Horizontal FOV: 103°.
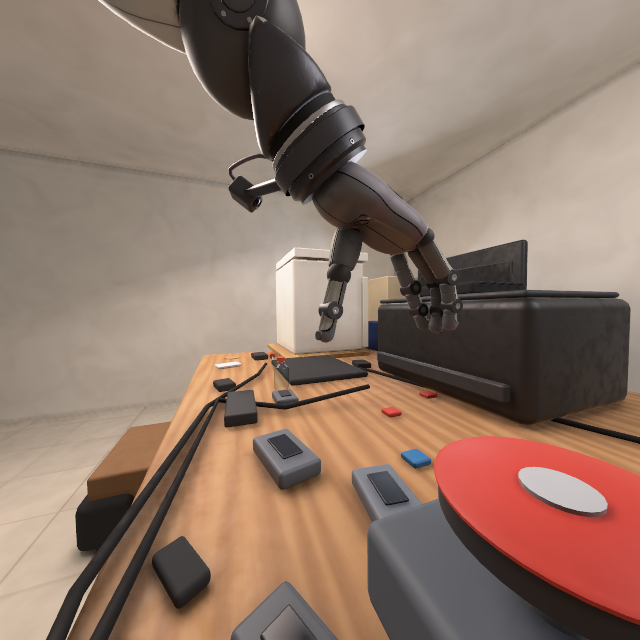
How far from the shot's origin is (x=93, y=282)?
2645 mm

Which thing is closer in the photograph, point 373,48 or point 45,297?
point 373,48

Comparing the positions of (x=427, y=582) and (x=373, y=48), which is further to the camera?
(x=373, y=48)

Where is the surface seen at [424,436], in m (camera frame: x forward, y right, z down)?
(0.641, 0.264, 0.295)

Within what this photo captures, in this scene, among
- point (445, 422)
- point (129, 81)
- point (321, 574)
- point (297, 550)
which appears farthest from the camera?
point (129, 81)

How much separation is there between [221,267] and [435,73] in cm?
260.3

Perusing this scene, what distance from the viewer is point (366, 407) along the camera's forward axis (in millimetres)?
834

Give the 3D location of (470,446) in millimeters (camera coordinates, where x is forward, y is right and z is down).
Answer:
(231, 137, 115)

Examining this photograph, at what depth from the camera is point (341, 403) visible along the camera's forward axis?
0.872 m

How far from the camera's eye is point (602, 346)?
0.762m

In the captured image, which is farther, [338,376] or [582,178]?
[582,178]

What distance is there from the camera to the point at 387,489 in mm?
406

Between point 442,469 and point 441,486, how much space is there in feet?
0.062

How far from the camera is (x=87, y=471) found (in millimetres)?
1695

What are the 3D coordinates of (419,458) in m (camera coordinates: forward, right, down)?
(0.524, 0.206, 0.286)

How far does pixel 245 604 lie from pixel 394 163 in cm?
323.1

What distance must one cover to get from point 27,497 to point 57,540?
21.22 inches

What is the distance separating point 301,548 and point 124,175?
364.4 centimetres

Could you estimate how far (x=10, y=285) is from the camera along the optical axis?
242.4 centimetres

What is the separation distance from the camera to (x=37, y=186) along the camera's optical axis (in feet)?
8.093

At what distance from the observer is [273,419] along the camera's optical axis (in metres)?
0.751

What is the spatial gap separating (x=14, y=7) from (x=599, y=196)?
3.610 metres

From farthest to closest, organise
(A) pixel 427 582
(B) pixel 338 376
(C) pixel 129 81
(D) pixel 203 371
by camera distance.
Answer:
(C) pixel 129 81
(D) pixel 203 371
(B) pixel 338 376
(A) pixel 427 582
